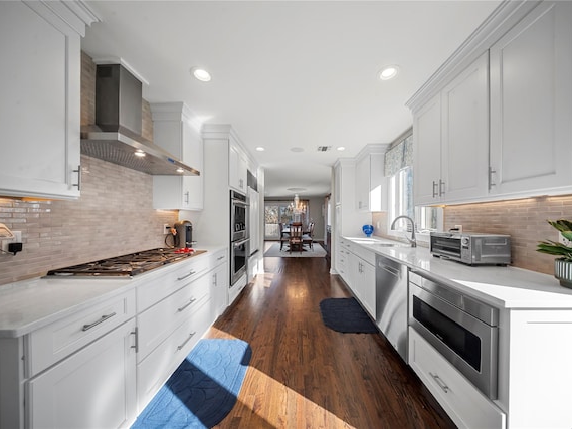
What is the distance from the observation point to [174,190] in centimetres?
265

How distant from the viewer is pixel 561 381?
3.27 feet

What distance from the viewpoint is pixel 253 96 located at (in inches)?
96.1

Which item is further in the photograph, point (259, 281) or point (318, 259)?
point (318, 259)

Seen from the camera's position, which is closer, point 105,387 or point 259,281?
point 105,387

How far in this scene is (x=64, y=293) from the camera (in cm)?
121

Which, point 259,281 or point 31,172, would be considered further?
point 259,281

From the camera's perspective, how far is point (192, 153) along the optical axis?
2.94m

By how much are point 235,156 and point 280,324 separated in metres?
2.35

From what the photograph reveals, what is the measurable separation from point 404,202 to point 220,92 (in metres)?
2.89

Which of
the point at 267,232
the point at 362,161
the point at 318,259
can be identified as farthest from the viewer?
the point at 267,232

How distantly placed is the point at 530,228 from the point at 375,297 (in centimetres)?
148

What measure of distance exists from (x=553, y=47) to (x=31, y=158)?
252 centimetres

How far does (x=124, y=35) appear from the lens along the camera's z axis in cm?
167

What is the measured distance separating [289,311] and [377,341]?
1.16 m

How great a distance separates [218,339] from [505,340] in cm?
228

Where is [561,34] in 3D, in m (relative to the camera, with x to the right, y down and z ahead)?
(1.24, -0.81, 1.04)

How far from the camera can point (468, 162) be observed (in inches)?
63.7

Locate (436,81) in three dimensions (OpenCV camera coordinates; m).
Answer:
(1.24, -1.09, 1.94)

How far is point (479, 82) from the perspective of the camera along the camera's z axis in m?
1.51

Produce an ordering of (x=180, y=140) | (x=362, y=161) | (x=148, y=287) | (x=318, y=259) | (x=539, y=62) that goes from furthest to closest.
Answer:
(x=318, y=259) → (x=362, y=161) → (x=180, y=140) → (x=148, y=287) → (x=539, y=62)

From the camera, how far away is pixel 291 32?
5.15ft

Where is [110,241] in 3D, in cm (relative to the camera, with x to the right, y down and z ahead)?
(-146, 23, 206)
